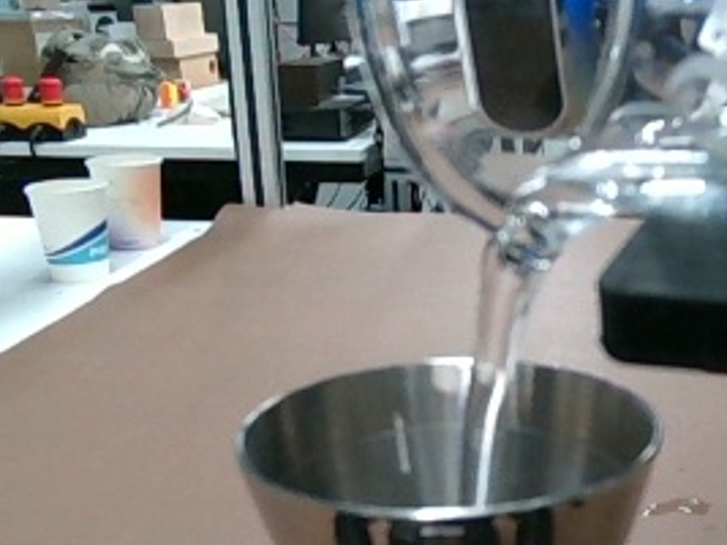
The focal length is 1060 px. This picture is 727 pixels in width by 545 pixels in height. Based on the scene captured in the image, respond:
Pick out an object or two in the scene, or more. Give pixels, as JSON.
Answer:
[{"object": "steel cone-shaped measuring cup", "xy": [453, 489]}]

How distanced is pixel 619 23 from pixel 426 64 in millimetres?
22

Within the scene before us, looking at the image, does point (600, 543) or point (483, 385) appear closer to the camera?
point (600, 543)

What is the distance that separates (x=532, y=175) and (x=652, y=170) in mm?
14

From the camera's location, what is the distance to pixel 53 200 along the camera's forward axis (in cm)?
101.7

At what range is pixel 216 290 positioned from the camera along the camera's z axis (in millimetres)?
945

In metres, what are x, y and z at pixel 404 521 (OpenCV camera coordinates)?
(0.004, 0.023, 0.096)

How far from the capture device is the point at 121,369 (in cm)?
75.3

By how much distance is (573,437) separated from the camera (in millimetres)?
127

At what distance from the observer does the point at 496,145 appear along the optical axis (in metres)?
0.12

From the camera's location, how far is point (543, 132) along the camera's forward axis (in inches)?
4.68

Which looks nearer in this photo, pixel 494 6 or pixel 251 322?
pixel 494 6

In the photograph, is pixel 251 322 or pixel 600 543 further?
pixel 251 322

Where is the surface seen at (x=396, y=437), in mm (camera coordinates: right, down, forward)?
(4, 21, 134)

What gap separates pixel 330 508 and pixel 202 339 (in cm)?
71.8

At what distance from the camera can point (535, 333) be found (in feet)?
2.58

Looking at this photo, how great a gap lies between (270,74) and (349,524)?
1141 mm

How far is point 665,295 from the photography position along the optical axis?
0.14m
